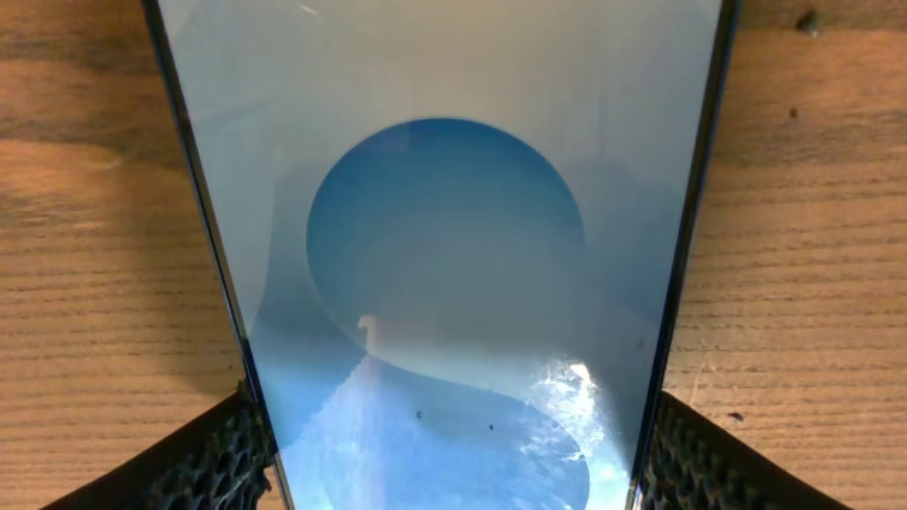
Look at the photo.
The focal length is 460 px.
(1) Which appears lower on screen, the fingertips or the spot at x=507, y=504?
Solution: the spot at x=507, y=504
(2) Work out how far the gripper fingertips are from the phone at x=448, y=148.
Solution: 0.055 m
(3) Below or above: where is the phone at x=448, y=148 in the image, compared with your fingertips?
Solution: above
